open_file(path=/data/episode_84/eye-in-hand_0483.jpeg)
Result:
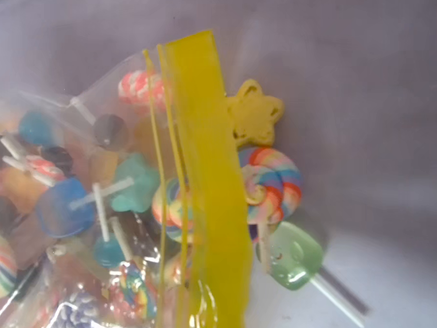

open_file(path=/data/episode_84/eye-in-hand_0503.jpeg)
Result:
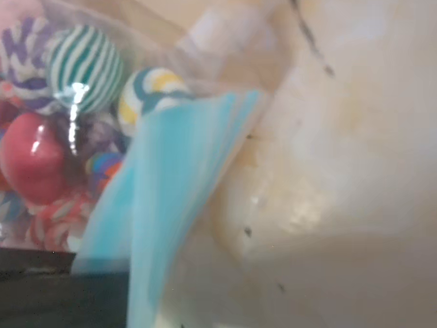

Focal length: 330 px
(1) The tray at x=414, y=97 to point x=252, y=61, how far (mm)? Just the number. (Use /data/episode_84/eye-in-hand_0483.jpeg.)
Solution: 53
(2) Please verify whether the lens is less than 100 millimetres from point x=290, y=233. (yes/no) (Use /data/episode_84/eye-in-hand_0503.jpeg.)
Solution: yes
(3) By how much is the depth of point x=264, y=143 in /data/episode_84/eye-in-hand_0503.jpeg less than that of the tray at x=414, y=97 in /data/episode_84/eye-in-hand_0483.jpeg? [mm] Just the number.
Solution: 46
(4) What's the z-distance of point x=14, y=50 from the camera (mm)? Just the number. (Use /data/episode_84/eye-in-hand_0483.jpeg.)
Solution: 206
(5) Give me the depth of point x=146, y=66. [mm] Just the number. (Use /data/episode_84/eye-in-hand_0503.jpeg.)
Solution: 82
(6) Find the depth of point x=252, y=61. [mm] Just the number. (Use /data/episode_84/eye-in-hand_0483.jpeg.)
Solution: 137
